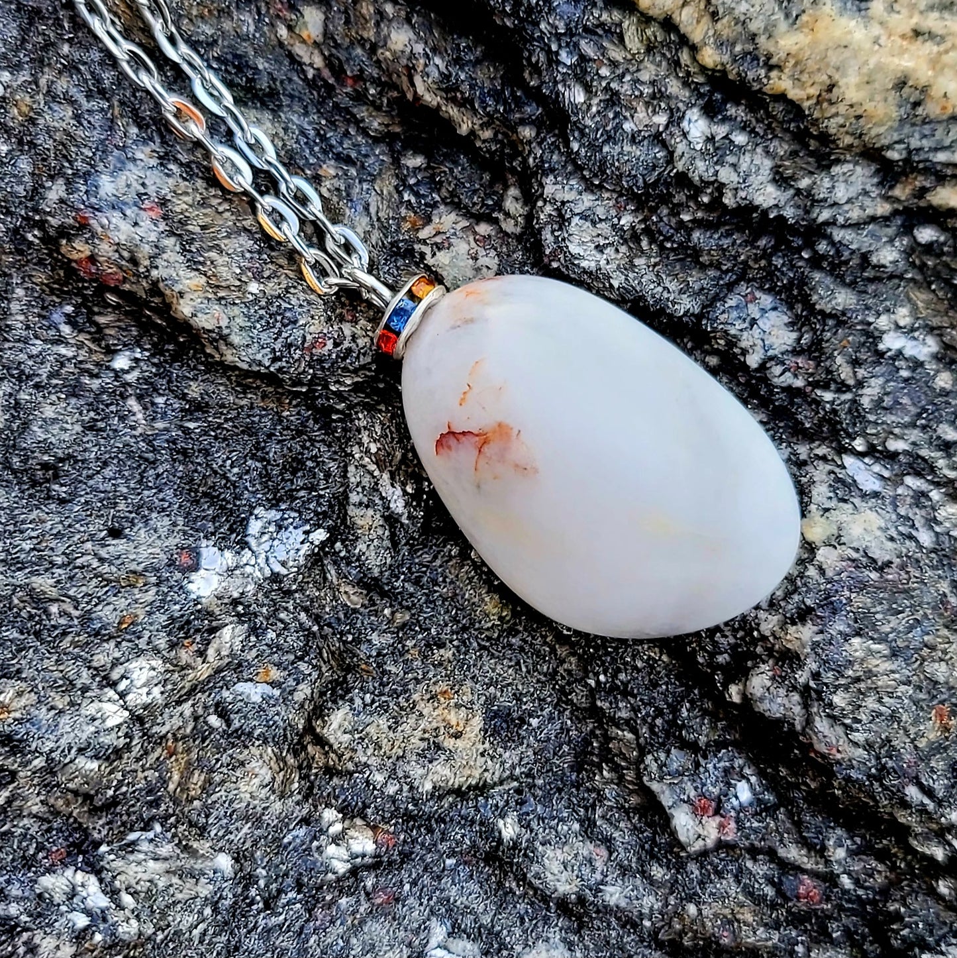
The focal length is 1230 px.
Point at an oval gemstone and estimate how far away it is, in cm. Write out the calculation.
Position in the image: (595, 460)
Edges: (422, 319), (761, 598)
Size in pixels = sqrt((761 - 422)**2 + (598 - 319)**2) = 439 px
Physical size ~ 2.9 cm
Depth = focal length * physical size / size in pixels = 1230 * 2.9 / 439 = 8.1 cm
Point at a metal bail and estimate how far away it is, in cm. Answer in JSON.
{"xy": [406, 313], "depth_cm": 8.6}
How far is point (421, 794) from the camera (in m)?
0.089
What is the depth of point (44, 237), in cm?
8.4
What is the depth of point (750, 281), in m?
0.085
